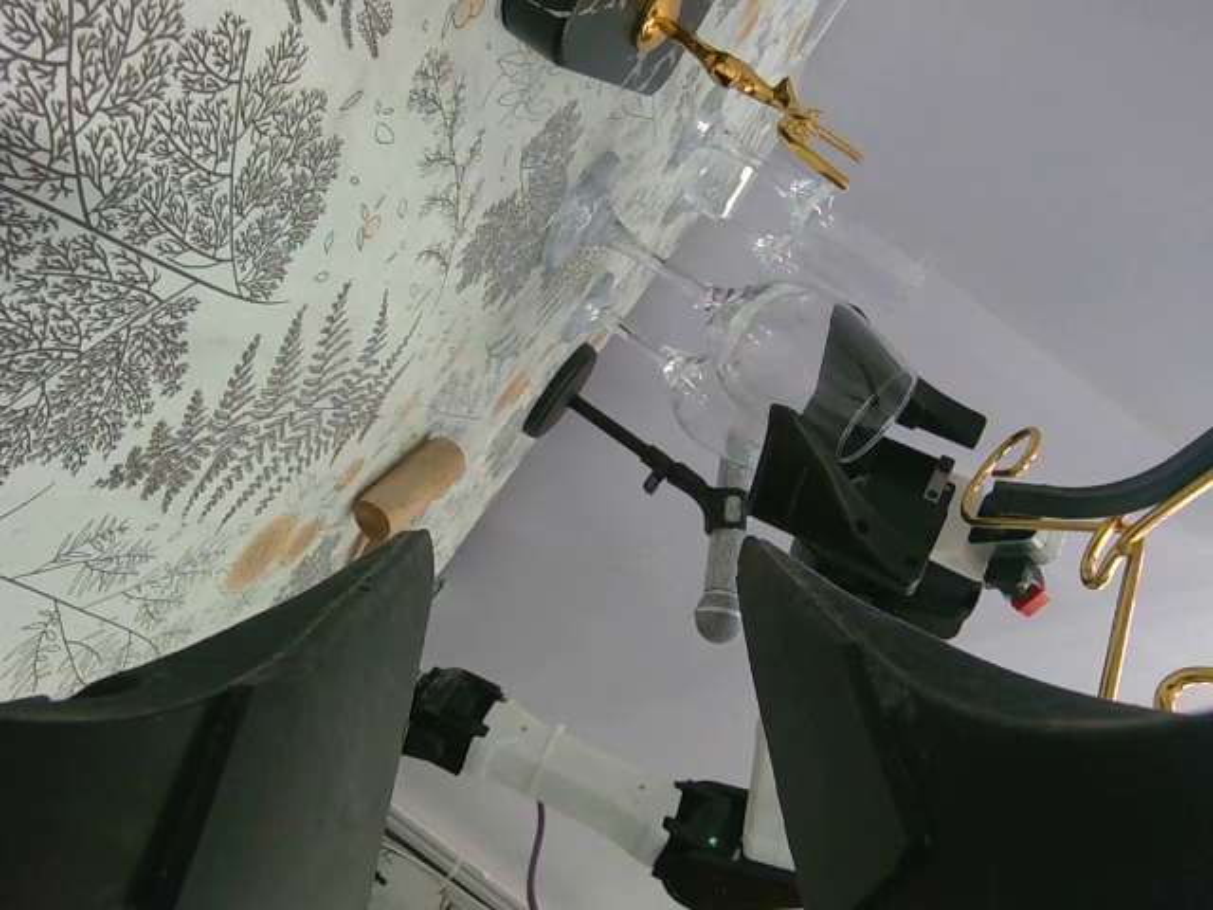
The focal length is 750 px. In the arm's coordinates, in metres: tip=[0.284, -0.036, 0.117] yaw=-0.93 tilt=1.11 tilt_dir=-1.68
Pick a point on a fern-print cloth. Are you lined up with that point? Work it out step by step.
Fern-print cloth: at (275, 207)
Where the gripper would land if lowered straight down: (171, 269)
Offset right in the picture ≈ 0.024 m
Offset up in the picture ≈ -0.017 m, after correcting for the viewing angle (in raw pixels, the point is above the landing spot)
Picture right, in the arm's axes = (cos(yaw), sin(yaw)) = (cos(-0.93), sin(-0.93)) = (0.598, -0.802)
Picture up, in the arm's axes = (-sin(yaw), cos(yaw)) = (0.802, 0.598)
Move = offset right × picture right + offset up × picture up = 0.024 × (0.598, -0.802) + (-0.017) × (0.802, 0.598) = (0.001, -0.029) m
Target = tip + move = (0.284, -0.036) + (0.001, -0.029) = (0.285, -0.065) m
Distance to move = √(0.001² + (-0.029)²) = 0.029 m
Lined up (within 0.02 m)? 0.029 ≥ 0.02, so no
